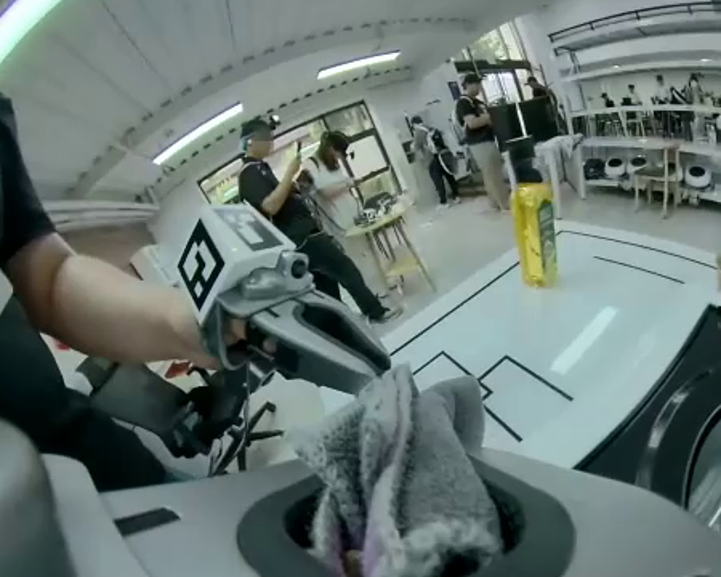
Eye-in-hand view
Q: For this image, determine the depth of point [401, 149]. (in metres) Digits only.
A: 4.91
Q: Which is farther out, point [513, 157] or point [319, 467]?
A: point [513, 157]
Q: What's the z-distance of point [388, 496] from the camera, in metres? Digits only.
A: 0.06
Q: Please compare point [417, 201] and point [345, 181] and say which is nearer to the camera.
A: point [345, 181]
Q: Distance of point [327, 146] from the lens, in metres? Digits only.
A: 1.90
